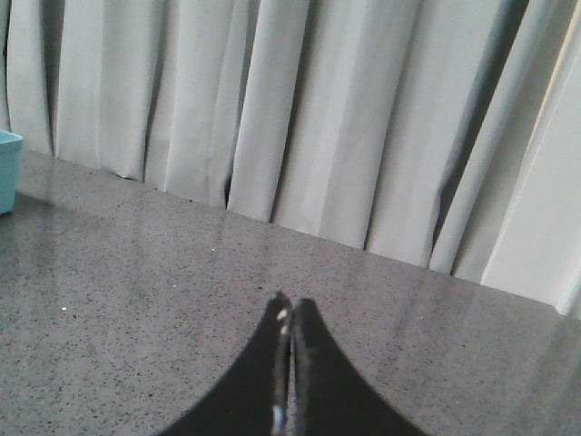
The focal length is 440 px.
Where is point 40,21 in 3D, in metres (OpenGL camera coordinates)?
(-0.421, 0.311, -0.745)

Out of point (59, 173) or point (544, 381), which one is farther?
point (59, 173)

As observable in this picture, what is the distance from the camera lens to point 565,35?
1.976 feet

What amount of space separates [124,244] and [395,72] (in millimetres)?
448

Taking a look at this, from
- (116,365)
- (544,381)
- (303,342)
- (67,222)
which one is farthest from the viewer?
(67,222)

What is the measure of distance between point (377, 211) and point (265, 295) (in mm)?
271

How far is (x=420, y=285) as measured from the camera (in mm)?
658

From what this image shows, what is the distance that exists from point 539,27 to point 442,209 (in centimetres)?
27.8

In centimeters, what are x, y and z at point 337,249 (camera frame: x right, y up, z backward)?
(7.0, -6.6, -71.3)

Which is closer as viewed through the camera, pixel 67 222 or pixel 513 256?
pixel 67 222

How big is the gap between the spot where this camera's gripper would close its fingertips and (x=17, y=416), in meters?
0.31

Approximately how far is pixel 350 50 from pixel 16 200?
0.52 meters

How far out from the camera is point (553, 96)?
616 millimetres

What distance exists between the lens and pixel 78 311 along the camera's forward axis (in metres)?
0.45

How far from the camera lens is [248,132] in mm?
706

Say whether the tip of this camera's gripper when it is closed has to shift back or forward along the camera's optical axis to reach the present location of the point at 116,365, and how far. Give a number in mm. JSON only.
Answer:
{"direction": "forward", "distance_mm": 273}

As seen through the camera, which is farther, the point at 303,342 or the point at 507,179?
the point at 507,179

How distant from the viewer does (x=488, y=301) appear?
656 mm

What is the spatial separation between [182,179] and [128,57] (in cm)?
21.4

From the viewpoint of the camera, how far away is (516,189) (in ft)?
2.17

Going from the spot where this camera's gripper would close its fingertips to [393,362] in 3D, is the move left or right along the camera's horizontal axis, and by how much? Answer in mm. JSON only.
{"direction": "right", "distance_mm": 105}

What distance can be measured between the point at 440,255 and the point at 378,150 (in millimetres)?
196

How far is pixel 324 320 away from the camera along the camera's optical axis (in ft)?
1.71

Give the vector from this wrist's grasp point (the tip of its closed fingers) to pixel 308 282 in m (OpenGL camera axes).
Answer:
(0.019, -0.067, -0.481)

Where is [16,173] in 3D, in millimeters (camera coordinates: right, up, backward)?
(-361, 45, -584)

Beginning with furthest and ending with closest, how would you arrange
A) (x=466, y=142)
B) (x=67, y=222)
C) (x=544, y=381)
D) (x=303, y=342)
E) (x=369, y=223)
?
(x=369, y=223), (x=466, y=142), (x=67, y=222), (x=544, y=381), (x=303, y=342)

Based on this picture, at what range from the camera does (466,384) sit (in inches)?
18.40
